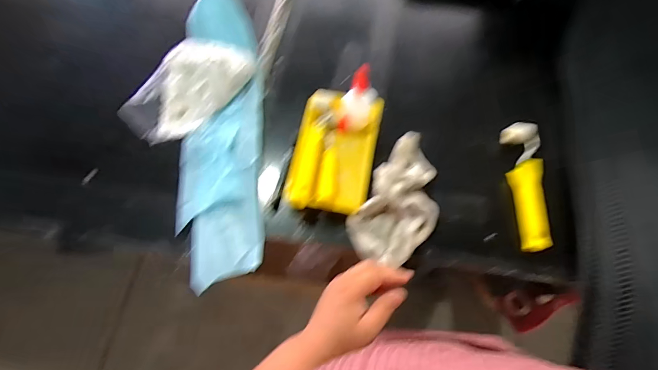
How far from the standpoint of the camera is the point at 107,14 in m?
0.630

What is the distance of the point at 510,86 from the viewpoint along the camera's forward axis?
64.7 centimetres

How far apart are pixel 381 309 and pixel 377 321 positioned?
13 mm

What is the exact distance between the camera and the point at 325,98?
554 mm

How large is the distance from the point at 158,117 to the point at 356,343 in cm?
49.6

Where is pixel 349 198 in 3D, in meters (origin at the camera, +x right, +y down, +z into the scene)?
(0.032, 0.021, 0.506)

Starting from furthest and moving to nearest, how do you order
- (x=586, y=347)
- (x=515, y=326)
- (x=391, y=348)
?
(x=515, y=326)
(x=586, y=347)
(x=391, y=348)

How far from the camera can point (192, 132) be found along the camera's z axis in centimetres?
56.7

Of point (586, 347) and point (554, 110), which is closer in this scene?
point (586, 347)

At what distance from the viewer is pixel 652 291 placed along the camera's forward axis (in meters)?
0.486

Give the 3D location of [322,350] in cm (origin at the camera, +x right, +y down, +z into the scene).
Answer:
(-0.7, 17.4, 34.5)

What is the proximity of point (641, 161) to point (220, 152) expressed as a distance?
0.671 metres

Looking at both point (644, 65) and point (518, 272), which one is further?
point (644, 65)

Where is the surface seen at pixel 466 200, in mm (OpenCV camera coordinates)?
(227, 25, 541)

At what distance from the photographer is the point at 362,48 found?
26.27 inches

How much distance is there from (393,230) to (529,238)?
7.93 inches

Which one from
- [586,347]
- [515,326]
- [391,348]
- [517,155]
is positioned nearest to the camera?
[391,348]

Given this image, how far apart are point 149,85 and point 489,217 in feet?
1.983

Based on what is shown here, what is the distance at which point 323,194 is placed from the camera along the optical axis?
489mm

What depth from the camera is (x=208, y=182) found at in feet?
1.737

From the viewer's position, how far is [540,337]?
103.4 cm

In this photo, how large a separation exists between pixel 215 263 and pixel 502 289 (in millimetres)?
1001

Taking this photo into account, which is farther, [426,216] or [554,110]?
[554,110]
